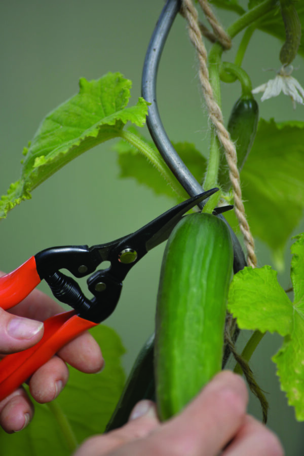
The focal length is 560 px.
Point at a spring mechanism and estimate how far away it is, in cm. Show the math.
Pixel: (68, 291)
Edges: (48, 275), (88, 309)
Size in the image = sqrt((88 - 48)**2 + (309 - 275)**2) = 52 px
Actual size ~ 3.7 cm
Distance = focal length * actual size / size in the image = 560 * 3.7 / 52 = 39.8 cm
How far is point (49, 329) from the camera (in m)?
0.417
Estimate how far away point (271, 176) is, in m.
0.573
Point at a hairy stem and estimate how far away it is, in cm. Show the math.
Pixel: (153, 160)
Edges: (122, 129), (184, 196)
Size in the image = sqrt((184 - 122)**2 + (196 - 129)**2) = 91 px
Actual size ~ 6.7 cm
Distance = focal length * actual size / size in the image = 560 * 6.7 / 91 = 41.2 cm
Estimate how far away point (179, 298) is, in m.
0.309
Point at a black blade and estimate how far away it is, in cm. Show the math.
Pixel: (171, 219)
Edges: (145, 243), (217, 188)
Size in the image = sqrt((217 - 145)**2 + (243 - 188)**2) = 91 px
Actual size ~ 6.3 cm
Distance = focal length * actual size / size in the image = 560 * 6.3 / 91 = 38.8 cm
